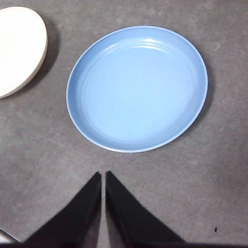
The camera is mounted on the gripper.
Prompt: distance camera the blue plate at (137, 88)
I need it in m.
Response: Approximately 0.353 m.

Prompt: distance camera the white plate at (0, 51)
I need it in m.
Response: Approximately 0.454 m.

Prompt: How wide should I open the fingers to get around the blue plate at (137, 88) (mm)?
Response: 199 mm

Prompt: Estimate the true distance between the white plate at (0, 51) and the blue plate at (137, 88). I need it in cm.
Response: I'd say 28.4 cm.

